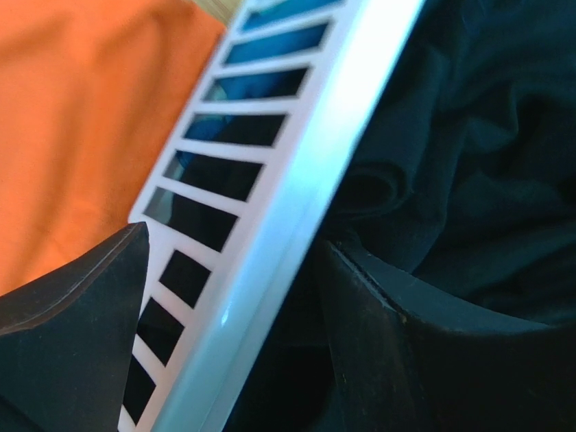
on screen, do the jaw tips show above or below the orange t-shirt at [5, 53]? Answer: below
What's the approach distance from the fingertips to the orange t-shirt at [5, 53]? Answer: 0.087 meters
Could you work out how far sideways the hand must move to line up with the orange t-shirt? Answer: left: 0.101 meters
